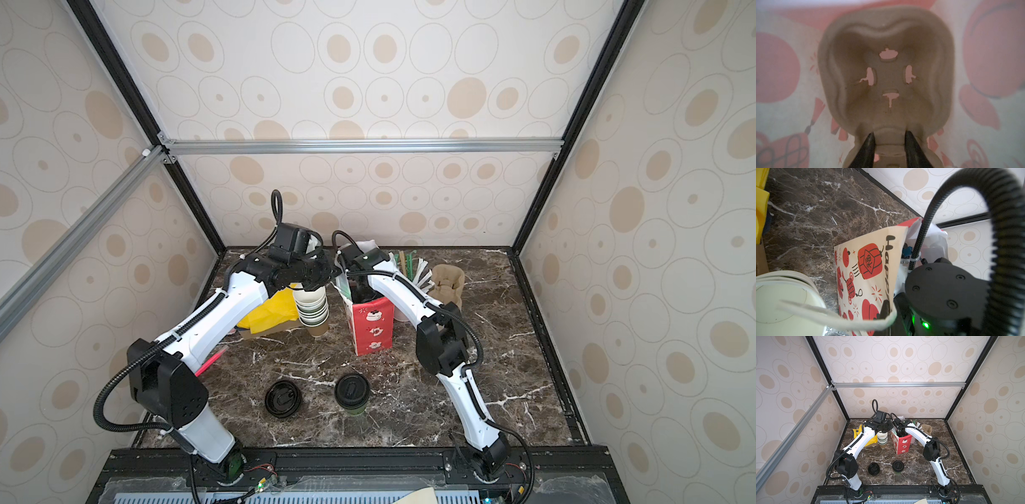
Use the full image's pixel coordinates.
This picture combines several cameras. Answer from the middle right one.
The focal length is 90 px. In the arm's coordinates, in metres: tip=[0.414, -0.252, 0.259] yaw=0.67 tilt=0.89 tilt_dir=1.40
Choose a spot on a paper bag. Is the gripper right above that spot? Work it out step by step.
Paper bag: pixel (866, 273)
Spot straight below the gripper: (859, 290)
Error right in the picture ≈ 0.000 m
Error up in the picture ≈ 0.026 m
Picture right, in the arm's axes = (cos(yaw), sin(yaw)) = (cos(0.67), sin(0.67)) = (0.784, 0.621)
Picture up, in the arm's axes = (-sin(yaw), cos(yaw)) = (-0.621, 0.784)
Move = error right × picture right + error up × picture up = 0.000 × (0.784, 0.621) + 0.026 × (-0.621, 0.784) = (-0.016, 0.020) m
Target = tip + move = (0.414, -0.252) + (-0.016, 0.020) = (0.398, -0.232) m
Length of the move = √((-0.016)² + 0.020²) = 0.026 m
Lined up (within 0.02 m)? 0.026 ≥ 0.02, so no
